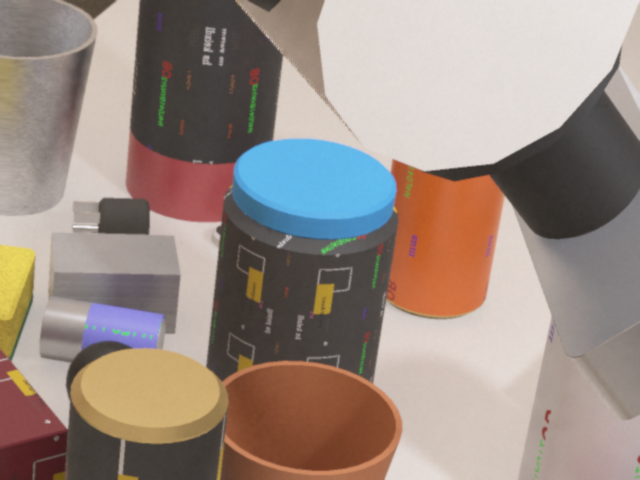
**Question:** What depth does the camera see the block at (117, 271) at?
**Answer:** about 42.2 in

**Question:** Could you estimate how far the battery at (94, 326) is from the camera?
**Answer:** about 40.9 in

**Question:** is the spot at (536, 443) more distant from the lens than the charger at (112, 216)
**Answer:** no

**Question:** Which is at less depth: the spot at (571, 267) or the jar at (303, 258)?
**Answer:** the spot at (571, 267)

